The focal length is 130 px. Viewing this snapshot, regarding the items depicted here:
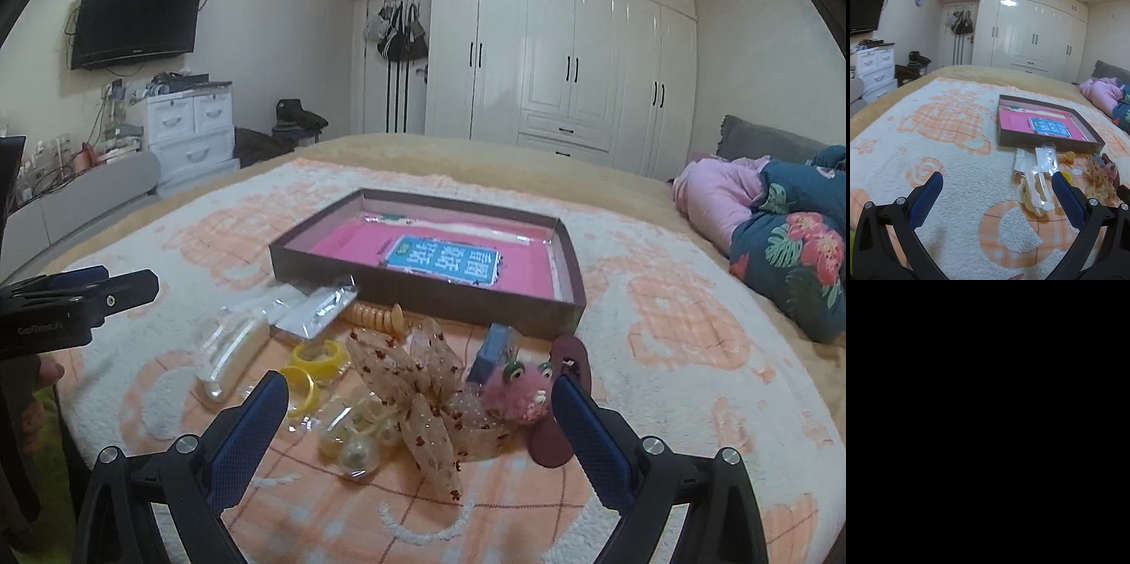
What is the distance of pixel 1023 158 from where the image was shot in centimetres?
22.0

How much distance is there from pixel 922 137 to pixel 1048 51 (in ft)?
9.41

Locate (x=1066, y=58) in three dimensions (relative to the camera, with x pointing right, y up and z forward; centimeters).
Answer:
(162.3, 175.4, 207.4)

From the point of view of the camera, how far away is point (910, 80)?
4.221ft

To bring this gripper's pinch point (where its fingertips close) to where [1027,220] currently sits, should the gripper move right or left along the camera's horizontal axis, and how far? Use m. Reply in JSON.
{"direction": "right", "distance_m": 0.041}

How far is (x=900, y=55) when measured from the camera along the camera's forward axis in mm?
1408

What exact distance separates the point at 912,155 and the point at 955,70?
1088 mm

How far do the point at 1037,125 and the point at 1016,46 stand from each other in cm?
253.0

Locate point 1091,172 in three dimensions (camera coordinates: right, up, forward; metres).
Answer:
(0.207, -0.068, 0.208)

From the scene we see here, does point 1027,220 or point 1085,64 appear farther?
point 1085,64

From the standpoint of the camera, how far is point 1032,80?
40.57 inches

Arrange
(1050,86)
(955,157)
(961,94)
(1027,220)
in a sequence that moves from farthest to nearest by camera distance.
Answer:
(1050,86), (961,94), (955,157), (1027,220)

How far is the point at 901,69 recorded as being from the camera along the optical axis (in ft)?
3.79

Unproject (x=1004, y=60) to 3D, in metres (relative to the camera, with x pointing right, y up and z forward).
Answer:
(0.269, 1.586, 2.291)

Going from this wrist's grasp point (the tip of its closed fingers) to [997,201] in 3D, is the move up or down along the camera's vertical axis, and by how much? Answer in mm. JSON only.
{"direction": "down", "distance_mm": 51}

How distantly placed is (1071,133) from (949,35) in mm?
3438

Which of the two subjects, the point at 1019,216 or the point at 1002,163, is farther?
the point at 1002,163

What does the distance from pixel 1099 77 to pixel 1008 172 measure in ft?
7.44

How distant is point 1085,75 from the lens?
1989 millimetres

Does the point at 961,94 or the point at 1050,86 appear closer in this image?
the point at 961,94

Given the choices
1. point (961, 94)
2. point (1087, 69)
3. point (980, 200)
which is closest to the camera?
point (980, 200)

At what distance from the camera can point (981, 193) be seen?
0.571 ft

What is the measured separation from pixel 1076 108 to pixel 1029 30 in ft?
7.80

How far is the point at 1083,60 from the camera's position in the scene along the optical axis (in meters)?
1.96

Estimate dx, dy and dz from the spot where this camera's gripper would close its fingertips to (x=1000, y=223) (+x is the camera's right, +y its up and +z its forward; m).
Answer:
(0.005, -0.072, 0.009)

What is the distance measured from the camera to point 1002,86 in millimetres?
649

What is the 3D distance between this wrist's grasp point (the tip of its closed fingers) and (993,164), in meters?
0.10
